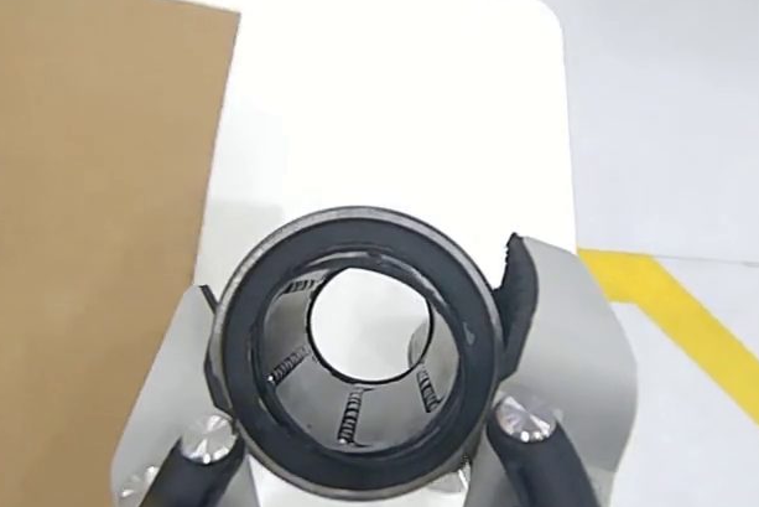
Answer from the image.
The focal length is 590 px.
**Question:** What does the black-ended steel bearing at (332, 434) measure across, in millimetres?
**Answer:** 48

